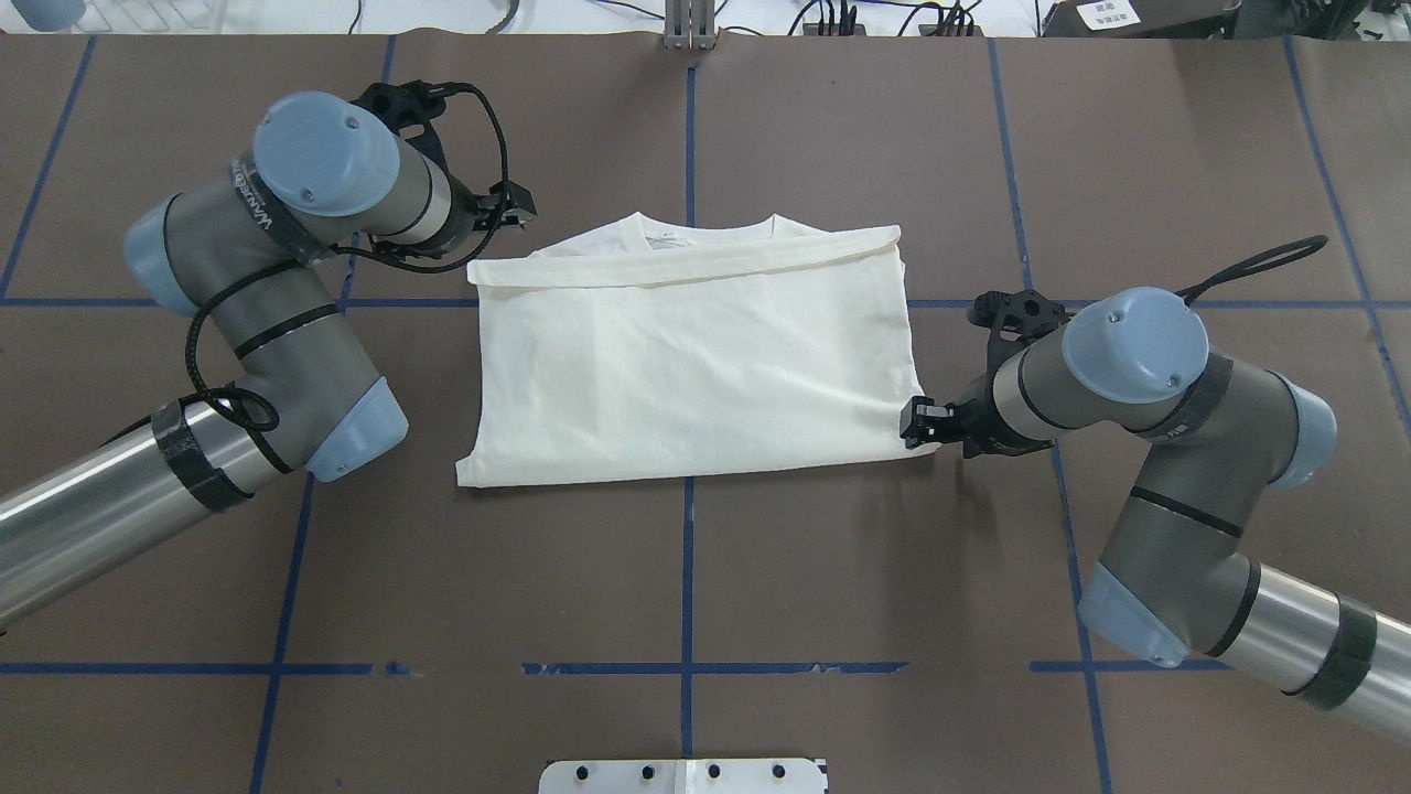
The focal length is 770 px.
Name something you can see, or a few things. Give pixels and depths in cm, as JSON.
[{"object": "blue plastic cup", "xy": [42, 15], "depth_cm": 107.7}]
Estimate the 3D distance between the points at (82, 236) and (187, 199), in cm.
57.1
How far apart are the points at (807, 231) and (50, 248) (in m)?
0.897
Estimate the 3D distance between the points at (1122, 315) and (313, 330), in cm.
54.3
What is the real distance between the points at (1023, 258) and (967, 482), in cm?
29.5
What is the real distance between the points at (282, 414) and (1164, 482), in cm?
61.2
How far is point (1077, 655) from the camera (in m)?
0.764
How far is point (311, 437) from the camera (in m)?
0.538
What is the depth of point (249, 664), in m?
0.756
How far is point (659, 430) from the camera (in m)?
0.826
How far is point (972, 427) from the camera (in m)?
0.673
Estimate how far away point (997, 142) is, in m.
0.983
